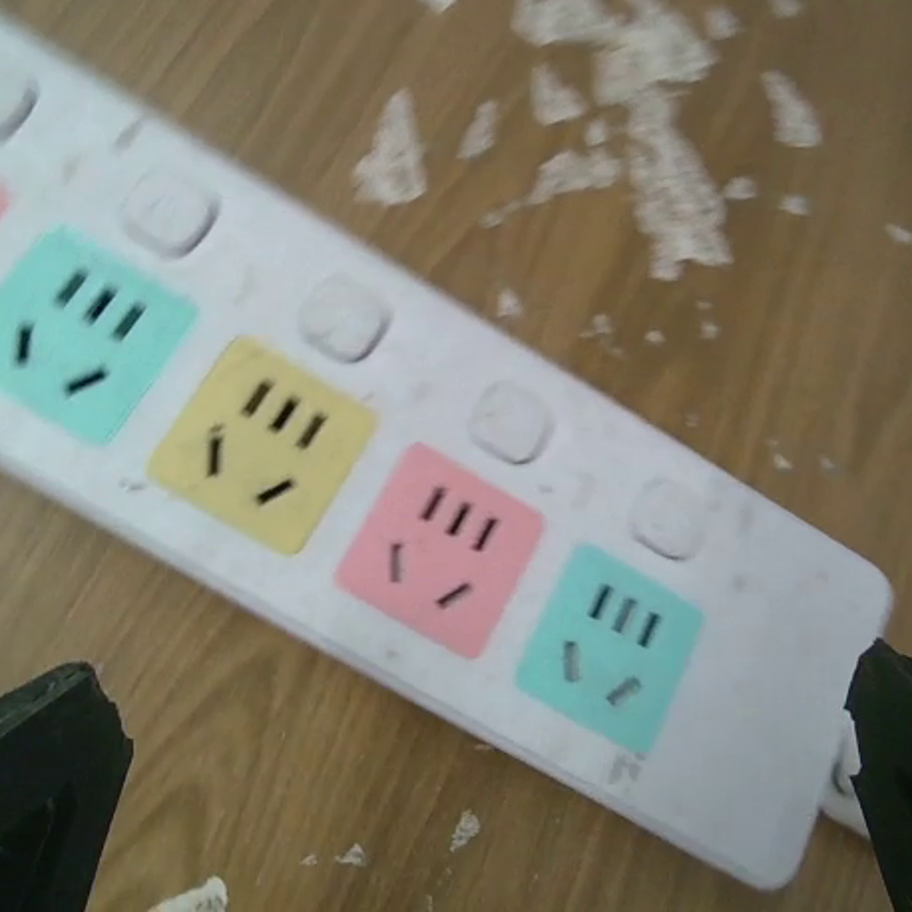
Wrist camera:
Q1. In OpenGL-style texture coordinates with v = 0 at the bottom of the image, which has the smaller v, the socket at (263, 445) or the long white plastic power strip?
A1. the socket

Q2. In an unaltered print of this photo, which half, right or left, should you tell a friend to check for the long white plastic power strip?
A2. left

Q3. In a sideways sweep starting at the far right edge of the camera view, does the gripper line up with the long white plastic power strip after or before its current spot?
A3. after

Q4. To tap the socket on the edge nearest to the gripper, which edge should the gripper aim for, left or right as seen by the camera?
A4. right

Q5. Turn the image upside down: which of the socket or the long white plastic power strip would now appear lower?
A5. the long white plastic power strip

